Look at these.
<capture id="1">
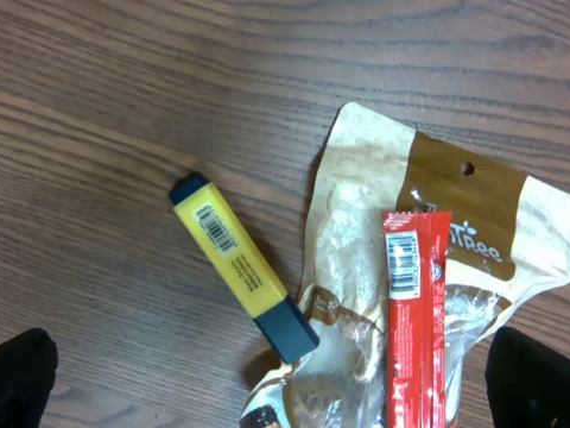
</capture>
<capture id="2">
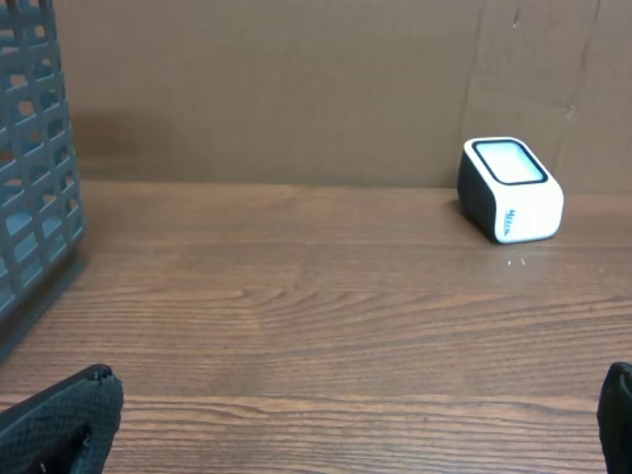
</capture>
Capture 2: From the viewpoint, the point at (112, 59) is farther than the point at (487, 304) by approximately 0.204 m.
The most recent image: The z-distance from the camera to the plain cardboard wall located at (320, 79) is 0.569 m.
